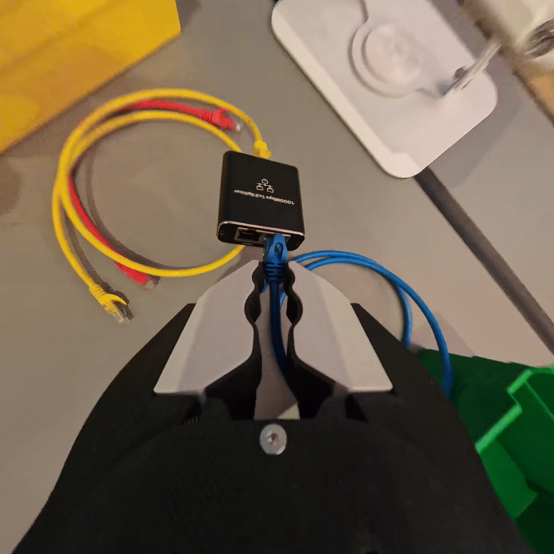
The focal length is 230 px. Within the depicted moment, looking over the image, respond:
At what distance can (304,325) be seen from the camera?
8.5cm

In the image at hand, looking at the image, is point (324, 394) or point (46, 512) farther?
point (324, 394)

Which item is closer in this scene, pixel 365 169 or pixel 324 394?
pixel 324 394

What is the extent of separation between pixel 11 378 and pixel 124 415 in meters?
0.237

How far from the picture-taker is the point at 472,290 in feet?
0.803

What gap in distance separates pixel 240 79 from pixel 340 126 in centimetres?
11.1

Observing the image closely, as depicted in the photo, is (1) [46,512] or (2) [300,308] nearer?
(1) [46,512]

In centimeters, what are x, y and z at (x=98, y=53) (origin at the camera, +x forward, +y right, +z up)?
(19.4, -14.9, 18.7)

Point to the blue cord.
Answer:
(275,263)

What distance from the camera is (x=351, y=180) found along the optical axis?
0.784ft

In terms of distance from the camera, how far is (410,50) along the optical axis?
0.795ft

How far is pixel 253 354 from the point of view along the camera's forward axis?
0.242 ft

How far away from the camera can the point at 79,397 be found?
20.1cm

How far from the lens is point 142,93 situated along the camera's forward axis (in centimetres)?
21.4

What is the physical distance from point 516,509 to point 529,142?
388 millimetres

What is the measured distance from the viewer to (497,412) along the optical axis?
13.4 cm

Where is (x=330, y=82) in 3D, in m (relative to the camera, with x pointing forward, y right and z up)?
(0.238, 0.055, 0.200)

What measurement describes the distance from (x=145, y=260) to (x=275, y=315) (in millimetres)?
148

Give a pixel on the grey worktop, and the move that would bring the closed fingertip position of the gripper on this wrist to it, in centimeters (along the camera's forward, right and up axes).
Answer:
[344, 209], offset (9.1, 7.0, 6.1)
